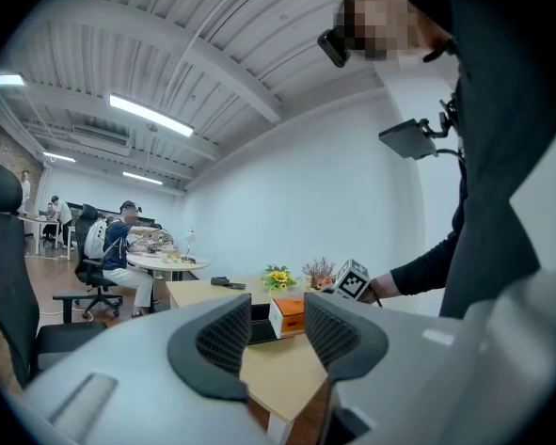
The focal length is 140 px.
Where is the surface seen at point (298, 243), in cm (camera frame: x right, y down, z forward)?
(21.6, 21.6, 145.6)

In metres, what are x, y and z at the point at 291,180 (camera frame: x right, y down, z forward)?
(0.154, -0.499, 1.626)

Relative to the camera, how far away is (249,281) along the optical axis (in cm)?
111.6

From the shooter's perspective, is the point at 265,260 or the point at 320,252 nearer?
the point at 320,252

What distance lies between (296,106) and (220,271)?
285.4 centimetres

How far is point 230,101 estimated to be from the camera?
1715mm

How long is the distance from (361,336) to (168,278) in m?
3.408

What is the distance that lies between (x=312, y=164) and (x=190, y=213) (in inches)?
153.84

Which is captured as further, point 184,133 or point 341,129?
point 184,133

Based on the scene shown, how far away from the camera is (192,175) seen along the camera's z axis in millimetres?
4045

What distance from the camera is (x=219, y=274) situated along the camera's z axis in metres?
2.395

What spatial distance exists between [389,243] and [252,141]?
2.284 meters

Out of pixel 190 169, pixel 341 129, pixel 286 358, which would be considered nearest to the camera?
pixel 286 358

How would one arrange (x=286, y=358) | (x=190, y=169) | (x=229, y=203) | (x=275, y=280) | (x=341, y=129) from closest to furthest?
(x=286, y=358) → (x=275, y=280) → (x=341, y=129) → (x=229, y=203) → (x=190, y=169)

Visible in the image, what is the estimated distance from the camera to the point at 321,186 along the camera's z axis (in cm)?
136.8

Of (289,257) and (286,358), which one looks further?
(289,257)

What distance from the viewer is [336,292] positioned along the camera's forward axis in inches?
12.64

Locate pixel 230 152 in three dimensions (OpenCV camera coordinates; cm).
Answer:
(-89.5, -133.5, 249.2)

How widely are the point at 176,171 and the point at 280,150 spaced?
3.694 metres

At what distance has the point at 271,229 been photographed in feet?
5.683

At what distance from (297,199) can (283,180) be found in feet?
1.153

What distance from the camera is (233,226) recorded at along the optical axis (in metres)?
2.273

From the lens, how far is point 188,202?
420.2cm
